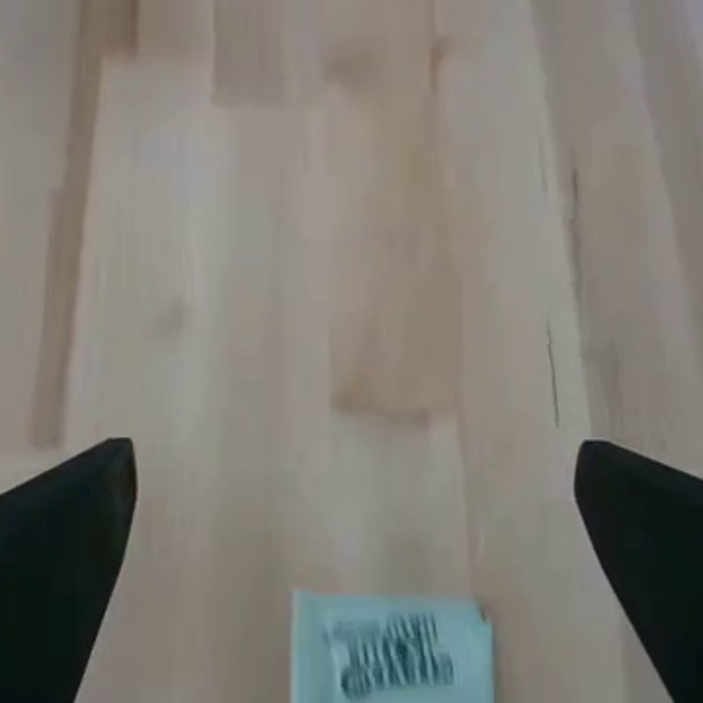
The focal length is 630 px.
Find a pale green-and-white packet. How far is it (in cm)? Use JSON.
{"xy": [385, 647], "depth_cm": 19.4}
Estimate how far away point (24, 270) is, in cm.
22.0
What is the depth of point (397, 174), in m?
0.242
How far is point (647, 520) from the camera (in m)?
0.087
